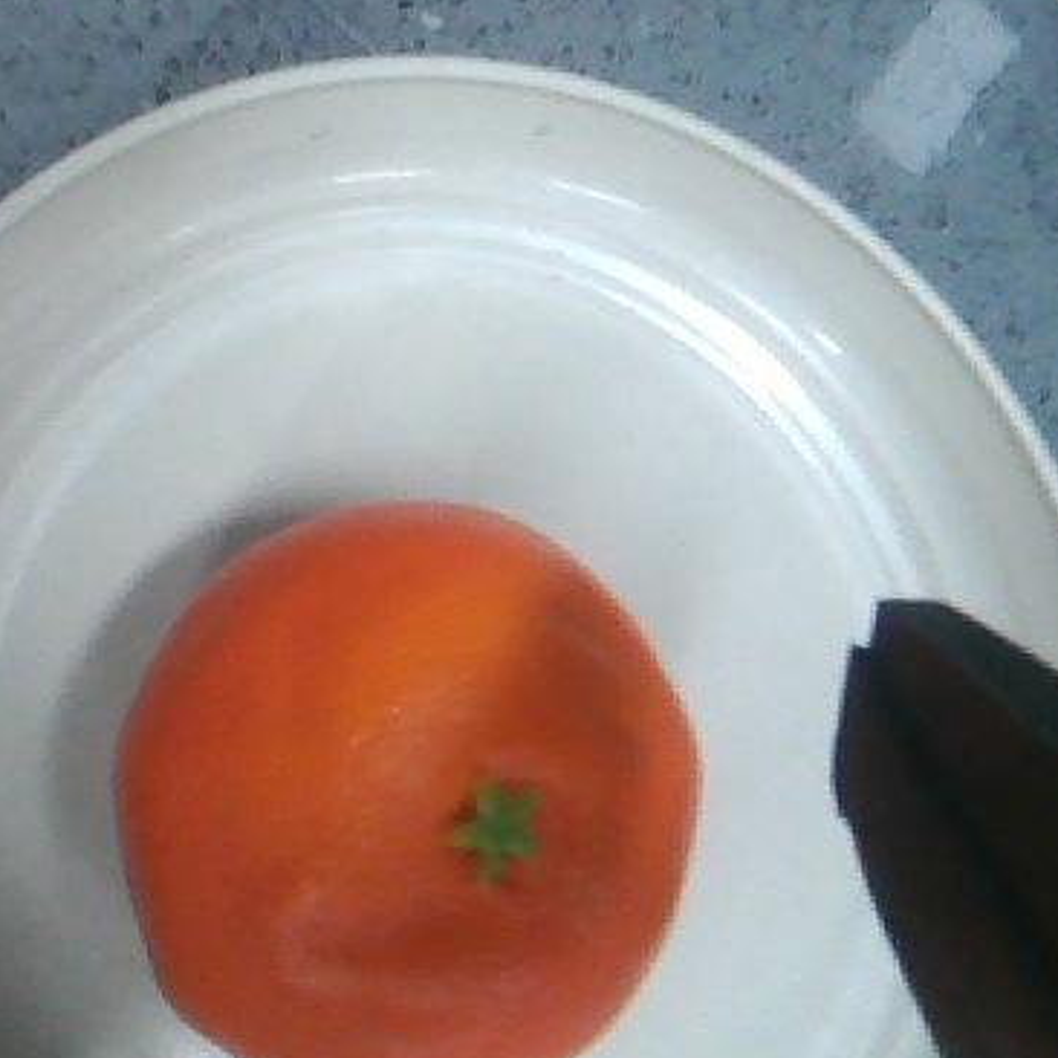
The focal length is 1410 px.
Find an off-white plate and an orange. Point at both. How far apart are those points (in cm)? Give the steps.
Off-white plate: pixel (527, 293), depth ≈ 23.1 cm
Orange: pixel (403, 784), depth ≈ 15.1 cm
Difference in the image plane ≈ 6.0 cm
Depth difference = 23.1 − 15.1 = 8.0 cm
Distance = √(difference in the image plane² + depth difference²) = √(6.0² + 8.0²) = 10.0 cm
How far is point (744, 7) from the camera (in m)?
0.268
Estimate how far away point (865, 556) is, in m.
0.234
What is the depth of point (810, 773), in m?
0.222
